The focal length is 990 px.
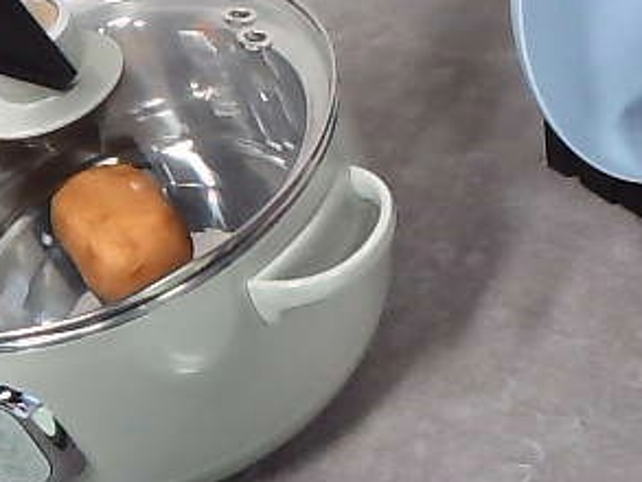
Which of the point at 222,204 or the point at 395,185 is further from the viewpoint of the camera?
the point at 395,185

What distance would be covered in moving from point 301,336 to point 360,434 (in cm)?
8.2

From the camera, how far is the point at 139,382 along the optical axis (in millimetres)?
379

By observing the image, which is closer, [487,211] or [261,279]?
[261,279]

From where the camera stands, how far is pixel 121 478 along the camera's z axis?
0.412m

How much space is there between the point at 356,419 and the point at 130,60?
216mm

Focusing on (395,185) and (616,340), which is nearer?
(616,340)

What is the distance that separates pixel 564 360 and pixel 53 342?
238mm

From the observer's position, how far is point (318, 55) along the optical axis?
1.448 feet

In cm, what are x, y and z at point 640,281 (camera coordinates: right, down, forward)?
(15.7, 2.0, 49.0)

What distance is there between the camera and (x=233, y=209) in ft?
1.757

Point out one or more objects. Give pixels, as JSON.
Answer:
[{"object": "closed glass lid", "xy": [84, 150]}]

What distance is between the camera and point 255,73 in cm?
48.0

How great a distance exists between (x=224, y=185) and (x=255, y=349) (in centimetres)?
15.6

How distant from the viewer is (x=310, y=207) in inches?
15.60

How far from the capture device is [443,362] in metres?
0.480

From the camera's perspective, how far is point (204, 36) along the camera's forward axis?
494mm

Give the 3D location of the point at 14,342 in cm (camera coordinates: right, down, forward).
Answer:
(-11.3, 3.8, 36.4)
